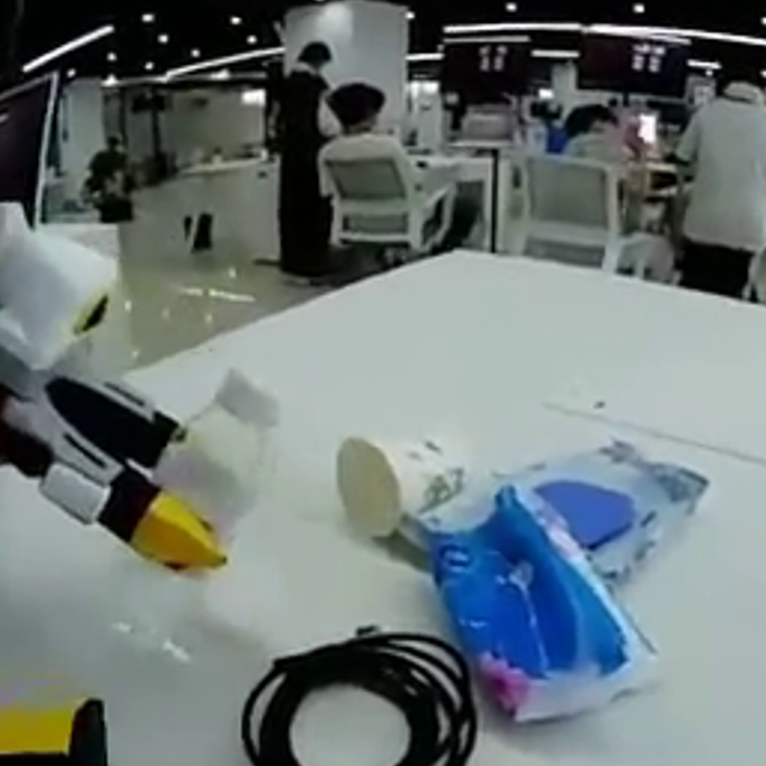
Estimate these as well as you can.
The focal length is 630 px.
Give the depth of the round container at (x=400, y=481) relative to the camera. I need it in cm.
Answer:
41.0
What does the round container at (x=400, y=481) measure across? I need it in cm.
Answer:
6.2
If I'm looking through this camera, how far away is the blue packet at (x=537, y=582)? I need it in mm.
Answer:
345
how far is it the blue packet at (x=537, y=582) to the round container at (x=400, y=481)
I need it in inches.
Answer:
4.6
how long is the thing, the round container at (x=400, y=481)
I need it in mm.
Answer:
90
